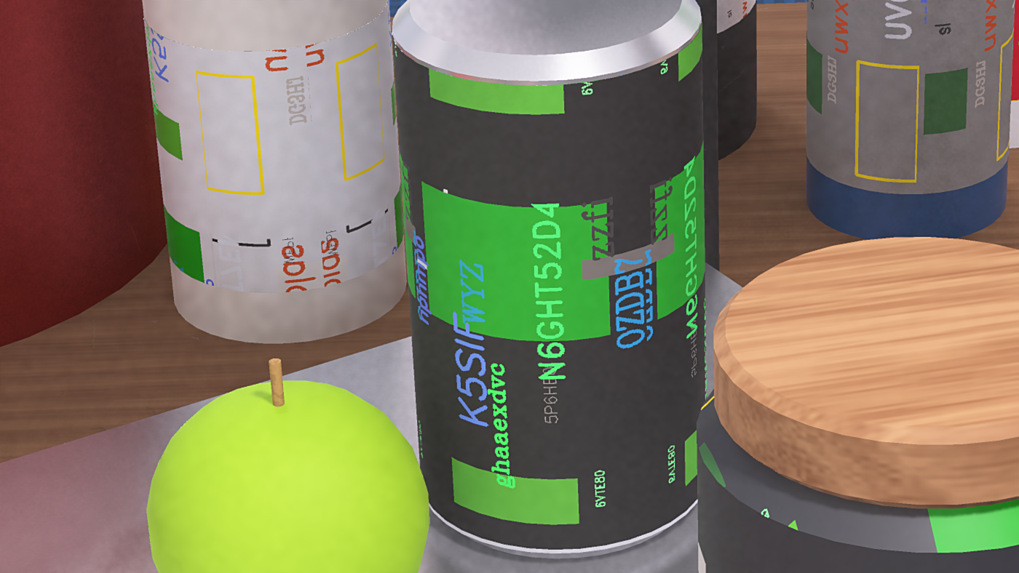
1. Depth estimate for the can at (554, 265), please.
The z-distance from the camera to the can at (554, 265) is 62.4 centimetres.
2. Depth estimate for point (211, 554), please.
The z-distance from the camera to point (211, 554) is 60.5 centimetres.
3. Depth estimate for point (453, 529), please.
The z-distance from the camera to point (453, 529) is 67.5 centimetres.
4. Depth estimate for point (860, 392), please.
The z-distance from the camera to point (860, 392) is 47.5 centimetres.
5. Depth estimate for point (899, 299), please.
The z-distance from the camera to point (899, 299) is 50.2 centimetres.
6. Depth estimate for point (141, 131), please.
The z-distance from the camera to point (141, 131) is 80.1 centimetres.
